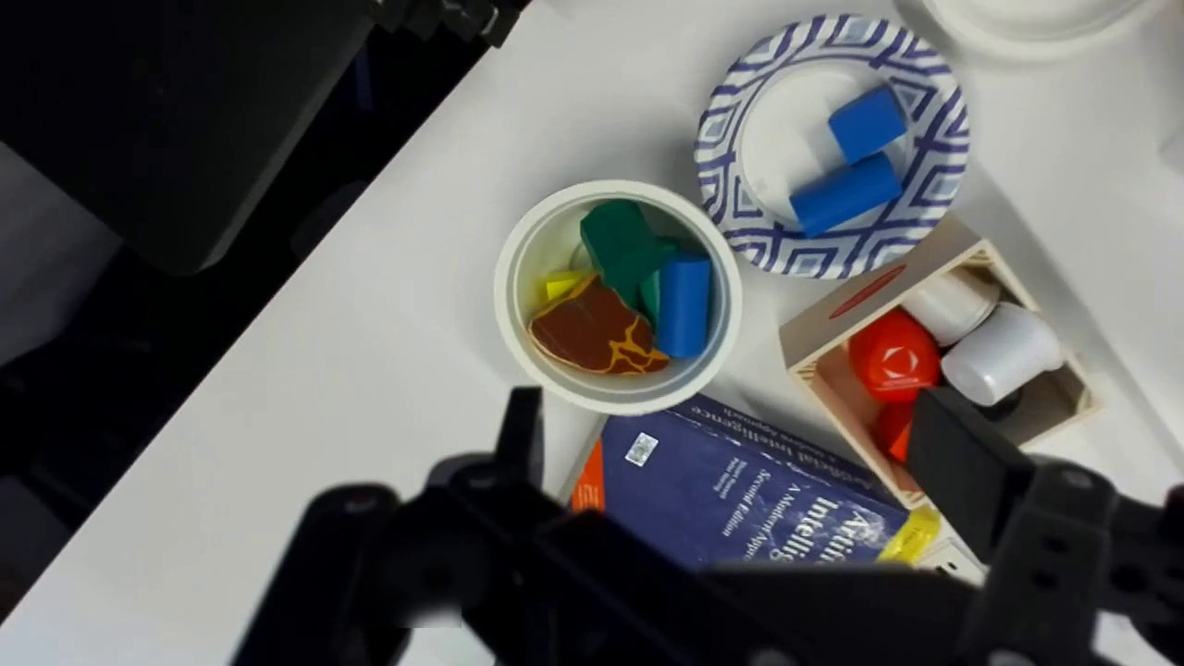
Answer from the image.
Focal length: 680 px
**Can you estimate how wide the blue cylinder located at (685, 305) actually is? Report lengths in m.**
0.034 meters

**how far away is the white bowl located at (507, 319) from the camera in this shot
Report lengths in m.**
0.442 meters

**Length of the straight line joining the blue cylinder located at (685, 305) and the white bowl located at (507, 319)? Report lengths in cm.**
11.6 centimeters

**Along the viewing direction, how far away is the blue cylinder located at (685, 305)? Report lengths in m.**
0.436 meters

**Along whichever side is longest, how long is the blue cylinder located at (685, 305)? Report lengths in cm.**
7.0 centimeters

